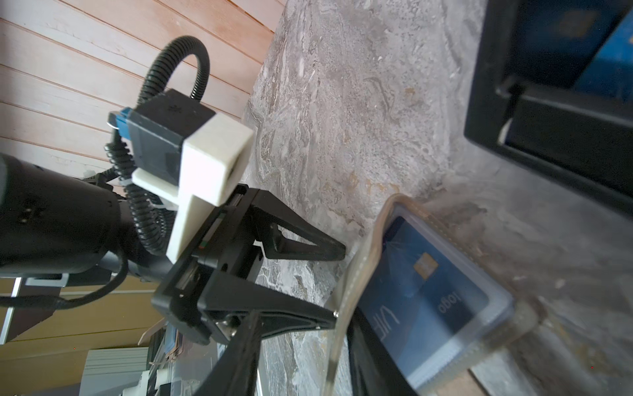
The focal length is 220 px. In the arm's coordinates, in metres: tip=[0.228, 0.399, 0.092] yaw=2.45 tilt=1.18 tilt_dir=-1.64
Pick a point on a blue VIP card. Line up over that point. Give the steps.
Blue VIP card: pixel (432, 303)
Spot straight below the gripper: (386, 312)
Offset right in the picture ≈ 0.027 m
Offset up in the picture ≈ 0.005 m
Picture right, in the arm's axes = (cos(yaw), sin(yaw)) = (cos(2.45), sin(2.45)) = (-0.770, 0.638)
Picture up, in the arm's axes = (-sin(yaw), cos(yaw)) = (-0.638, -0.770)
Move = offset right × picture right + offset up × picture up = 0.027 × (-0.770, 0.638) + 0.005 × (-0.638, -0.770) = (-0.024, 0.013) m
Target = tip + move = (0.228, 0.399) + (-0.024, 0.013) = (0.204, 0.412) m
Length of the move = √((-0.024)² + 0.013²) = 0.027 m
Lined up already (within 0.02 m)? 0.027 ≥ 0.02, so no
